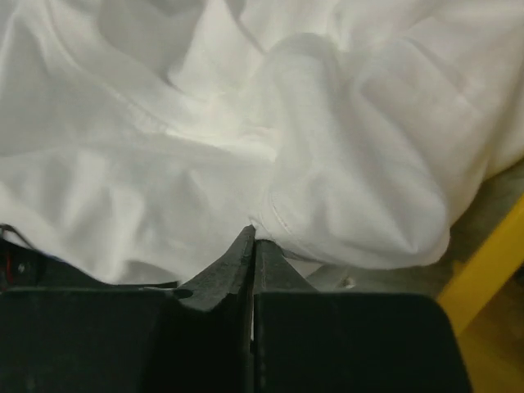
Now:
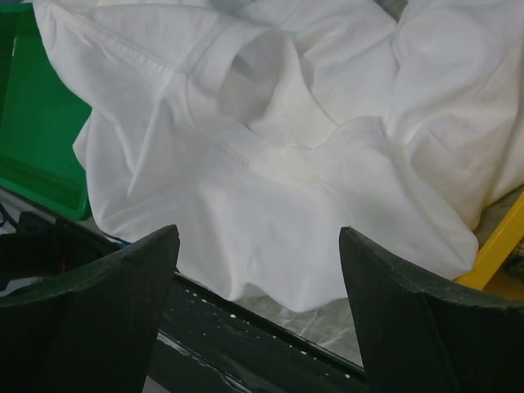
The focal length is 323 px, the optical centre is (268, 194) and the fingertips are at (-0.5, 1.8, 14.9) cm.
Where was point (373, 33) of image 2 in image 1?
out of view
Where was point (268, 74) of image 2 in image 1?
[187, 4]
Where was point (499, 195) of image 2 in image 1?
[506, 163]
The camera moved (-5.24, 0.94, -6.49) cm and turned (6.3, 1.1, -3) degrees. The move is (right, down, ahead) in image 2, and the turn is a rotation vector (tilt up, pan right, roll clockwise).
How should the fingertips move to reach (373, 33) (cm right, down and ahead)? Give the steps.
In image 1: out of view, so can't triangulate
Estimated depth ≈ 25.5 cm
Right of the camera = (x - centre x) · depth / focal length = (373 - 268) · 25.5 / 323 = 8.3 cm
Down from the camera = (y - centre y) · depth / focal length = (33 - 194) · 25.5 / 323 = -12.7 cm
Offset = (right, down, depth) - fingertips = (8.3, -12.7, 25.5) - (-0.5, 1.8, 14.9) = (8.8, -14.5, 10.6) cm
If I closed now, would that point be between the fingertips? no
